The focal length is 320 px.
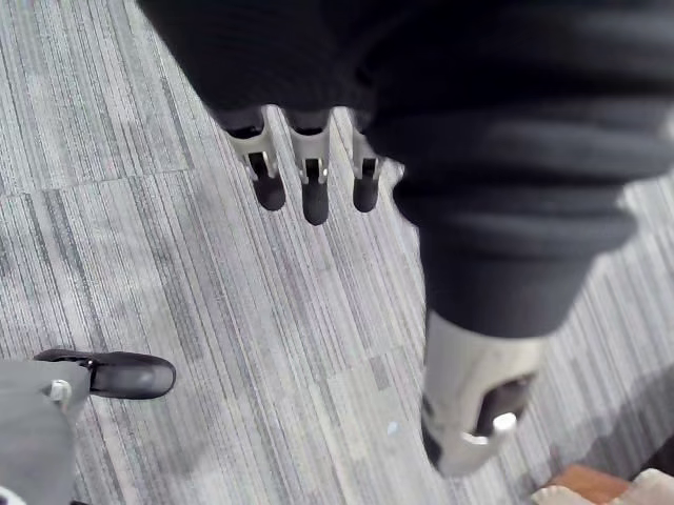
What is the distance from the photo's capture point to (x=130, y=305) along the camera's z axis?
518mm

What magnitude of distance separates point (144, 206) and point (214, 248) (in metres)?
0.131

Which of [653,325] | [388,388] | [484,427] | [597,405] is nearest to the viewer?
[484,427]

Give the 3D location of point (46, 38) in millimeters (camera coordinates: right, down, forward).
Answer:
(-504, -378, 525)

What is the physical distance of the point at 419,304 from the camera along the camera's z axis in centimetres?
71.8

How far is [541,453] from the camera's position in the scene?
2.605 ft

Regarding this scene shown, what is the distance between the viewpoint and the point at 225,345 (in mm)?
556

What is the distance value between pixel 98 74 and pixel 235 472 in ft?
2.363

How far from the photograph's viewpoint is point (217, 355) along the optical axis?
0.550m

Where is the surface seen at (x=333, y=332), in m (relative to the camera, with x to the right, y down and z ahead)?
(-0.025, 0.139, 0.627)

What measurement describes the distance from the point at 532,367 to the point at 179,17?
99mm

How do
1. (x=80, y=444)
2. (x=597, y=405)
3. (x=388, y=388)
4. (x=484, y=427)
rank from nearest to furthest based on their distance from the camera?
(x=484, y=427) → (x=80, y=444) → (x=388, y=388) → (x=597, y=405)

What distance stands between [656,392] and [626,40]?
5.071ft

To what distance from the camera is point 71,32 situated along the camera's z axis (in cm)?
54.0

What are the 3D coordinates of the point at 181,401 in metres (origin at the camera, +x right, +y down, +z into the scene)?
(-0.269, 0.228, 0.523)

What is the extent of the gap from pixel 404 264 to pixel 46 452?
0.617 metres

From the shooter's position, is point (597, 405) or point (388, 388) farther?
point (597, 405)

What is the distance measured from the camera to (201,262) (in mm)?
562

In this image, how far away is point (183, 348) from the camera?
53.4 centimetres

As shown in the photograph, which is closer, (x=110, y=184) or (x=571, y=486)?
(x=110, y=184)

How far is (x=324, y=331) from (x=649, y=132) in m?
0.601

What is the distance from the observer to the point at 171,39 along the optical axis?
7.1 cm
